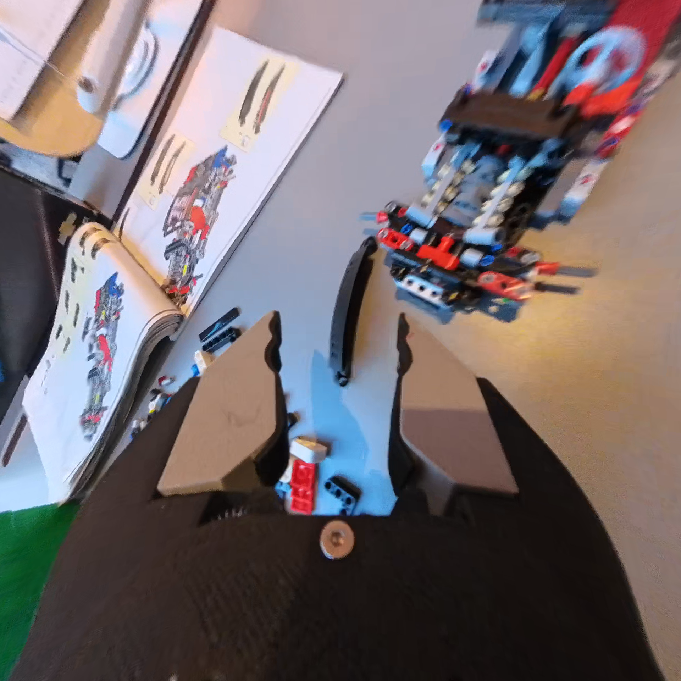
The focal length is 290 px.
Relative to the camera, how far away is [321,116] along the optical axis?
0.777ft

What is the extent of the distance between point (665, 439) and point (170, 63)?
1.828ft

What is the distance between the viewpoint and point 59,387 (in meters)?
0.345

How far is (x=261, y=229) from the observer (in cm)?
25.0

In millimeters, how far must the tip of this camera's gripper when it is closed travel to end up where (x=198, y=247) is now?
197

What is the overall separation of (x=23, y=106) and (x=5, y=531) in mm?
379

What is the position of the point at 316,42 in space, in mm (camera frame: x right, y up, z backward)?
(-21, 260, -249)

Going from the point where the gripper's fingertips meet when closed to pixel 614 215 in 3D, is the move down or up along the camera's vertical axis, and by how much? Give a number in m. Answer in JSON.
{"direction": "up", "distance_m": 0.049}

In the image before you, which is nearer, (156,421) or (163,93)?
(156,421)

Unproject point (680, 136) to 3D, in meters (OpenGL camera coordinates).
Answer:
(0.164, 0.099, -0.138)

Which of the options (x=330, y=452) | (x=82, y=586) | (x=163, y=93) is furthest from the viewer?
(x=163, y=93)

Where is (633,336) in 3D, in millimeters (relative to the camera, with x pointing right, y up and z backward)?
(140, 2, -137)

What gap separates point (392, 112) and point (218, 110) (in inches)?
7.74

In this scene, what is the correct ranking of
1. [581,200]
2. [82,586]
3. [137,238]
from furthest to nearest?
1. [137,238]
2. [581,200]
3. [82,586]

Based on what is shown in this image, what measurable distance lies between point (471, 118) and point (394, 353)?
0.412ft

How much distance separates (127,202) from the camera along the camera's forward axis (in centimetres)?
34.1

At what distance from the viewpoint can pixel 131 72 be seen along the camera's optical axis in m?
0.366

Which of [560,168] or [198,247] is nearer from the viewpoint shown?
[560,168]

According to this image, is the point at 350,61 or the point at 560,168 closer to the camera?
the point at 560,168

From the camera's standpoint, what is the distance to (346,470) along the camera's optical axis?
190mm

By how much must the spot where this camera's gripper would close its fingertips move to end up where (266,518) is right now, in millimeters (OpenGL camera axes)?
(-13, -48, 100)

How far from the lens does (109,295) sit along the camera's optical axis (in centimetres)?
29.0

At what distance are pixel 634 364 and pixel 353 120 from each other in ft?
0.788

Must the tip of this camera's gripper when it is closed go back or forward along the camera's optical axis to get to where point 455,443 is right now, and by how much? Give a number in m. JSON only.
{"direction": "back", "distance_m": 0.081}

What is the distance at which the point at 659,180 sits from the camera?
140 millimetres

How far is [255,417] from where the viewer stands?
78 mm

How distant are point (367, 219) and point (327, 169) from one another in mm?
72
